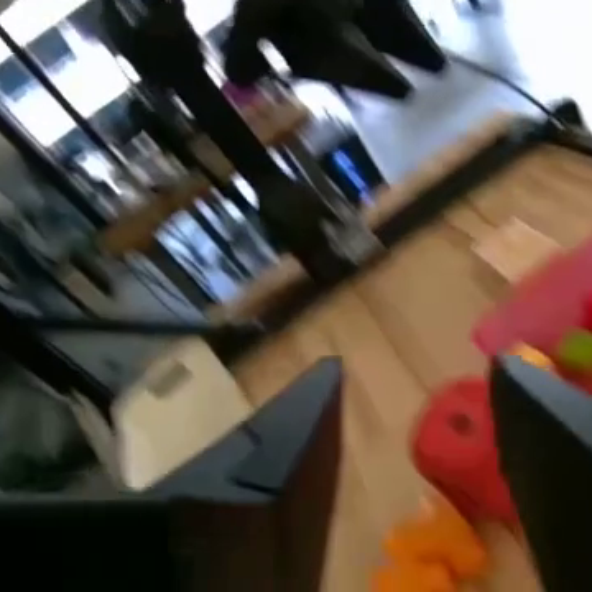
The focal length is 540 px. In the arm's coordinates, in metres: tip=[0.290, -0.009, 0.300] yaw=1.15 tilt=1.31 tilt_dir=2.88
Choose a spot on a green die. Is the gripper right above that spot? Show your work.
Green die: pixel (584, 346)
Going straight down, the gripper lands: below the image
Offset right in the image: about 0.023 m
Offset up in the image: about 0.264 m
Image right, in the arm's axes = (cos(yaw), sin(yaw)) = (cos(1.15), sin(1.15)) = (0.408, 0.913)
Image up, in the arm's axes = (-sin(yaw), cos(yaw)) = (-0.913, 0.408)
Move = offset right * image right + offset up * image up = 0.023 * (0.408, 0.913) + 0.264 * (-0.913, 0.408) = (-0.232, 0.129) m
Goal = tip + move = (0.290, -0.009) + (-0.232, 0.129) = (0.058, 0.120) m
Length of the move = sqrt((-0.232)^2 + 0.129^2) = 0.265 m
Lined up (within 0.02 m)? 0.265 >= 0.02, so no
